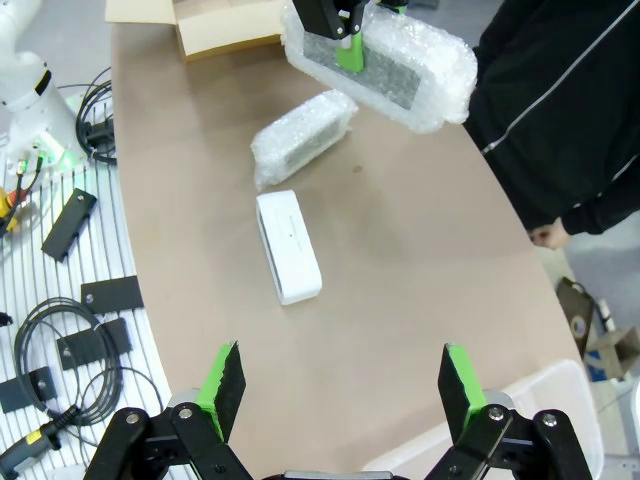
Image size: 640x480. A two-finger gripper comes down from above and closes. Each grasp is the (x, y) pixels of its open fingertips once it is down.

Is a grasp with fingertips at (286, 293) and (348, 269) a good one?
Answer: No

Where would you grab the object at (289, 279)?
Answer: [[261, 255], [313, 241]]

